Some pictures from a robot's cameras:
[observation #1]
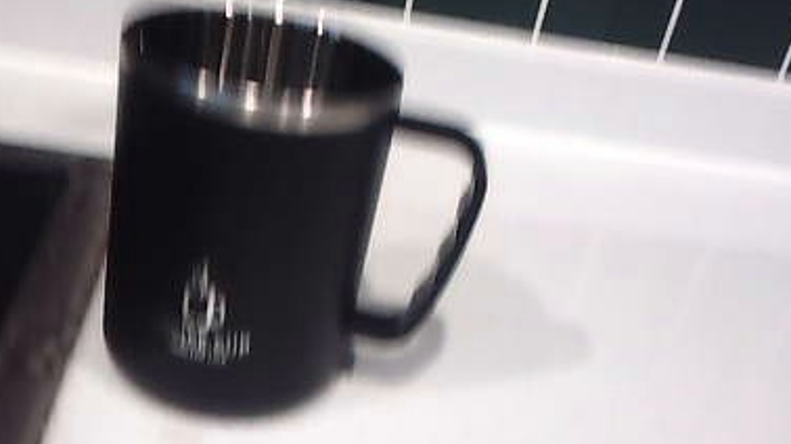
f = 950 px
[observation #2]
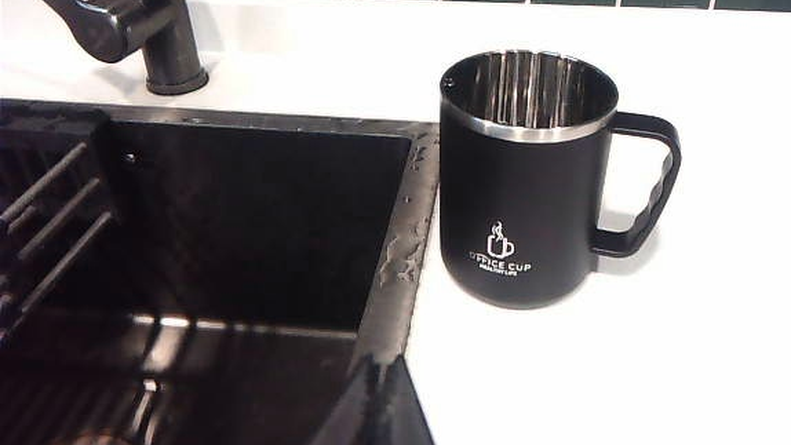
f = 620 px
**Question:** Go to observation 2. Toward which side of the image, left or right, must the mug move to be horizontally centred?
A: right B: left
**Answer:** B

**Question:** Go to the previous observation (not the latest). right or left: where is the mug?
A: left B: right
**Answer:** A

